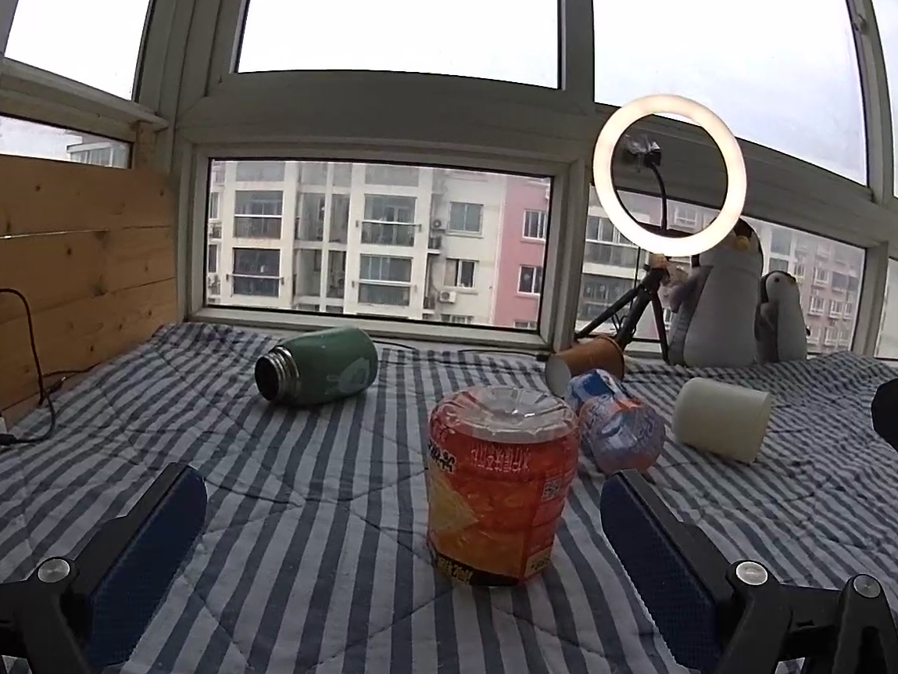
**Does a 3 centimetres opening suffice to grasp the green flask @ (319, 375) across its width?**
no

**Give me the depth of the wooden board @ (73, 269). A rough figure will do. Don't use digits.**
fifty-two centimetres

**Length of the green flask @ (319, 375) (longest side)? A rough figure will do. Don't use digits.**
fourteen centimetres

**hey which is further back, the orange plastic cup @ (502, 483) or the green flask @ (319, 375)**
the green flask

